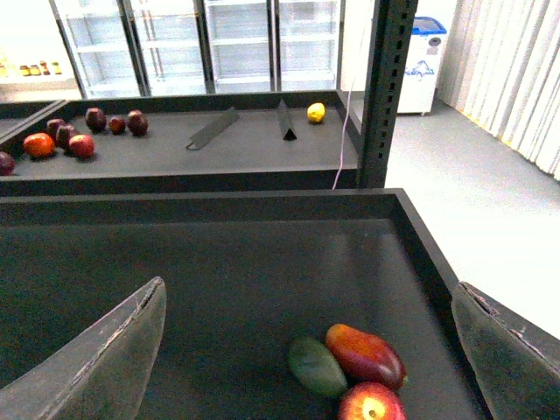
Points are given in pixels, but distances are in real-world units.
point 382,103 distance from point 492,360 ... 680 mm.
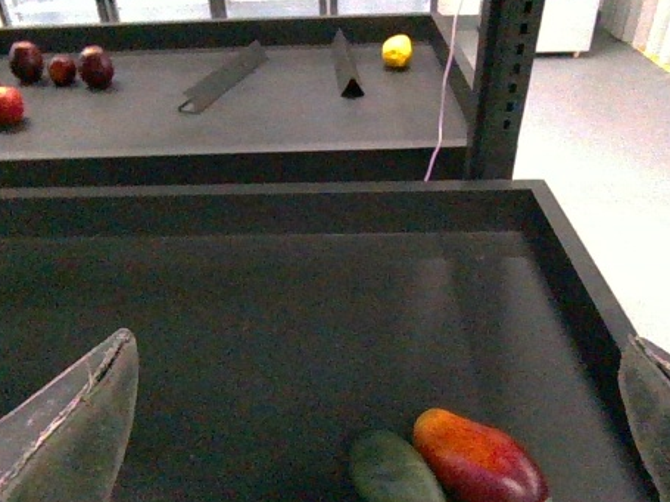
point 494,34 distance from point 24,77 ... 986 mm.
